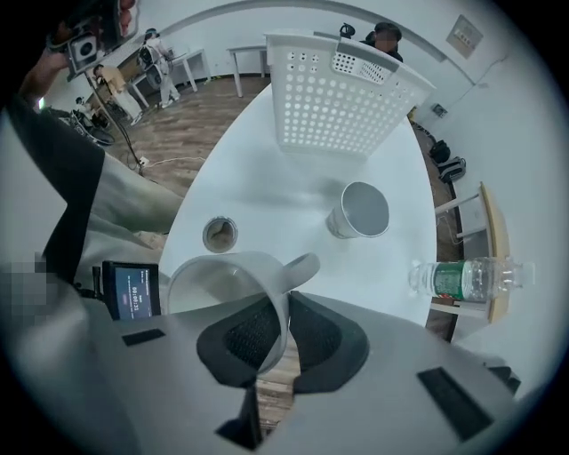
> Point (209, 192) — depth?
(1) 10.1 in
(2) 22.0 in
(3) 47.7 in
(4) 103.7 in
1
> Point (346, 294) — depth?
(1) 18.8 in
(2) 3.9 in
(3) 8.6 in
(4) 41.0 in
3
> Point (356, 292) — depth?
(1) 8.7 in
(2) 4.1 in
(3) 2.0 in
1
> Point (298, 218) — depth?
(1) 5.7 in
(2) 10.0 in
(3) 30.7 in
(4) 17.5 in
2
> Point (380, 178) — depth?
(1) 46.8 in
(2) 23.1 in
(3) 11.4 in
3
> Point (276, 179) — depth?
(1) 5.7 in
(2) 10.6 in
2
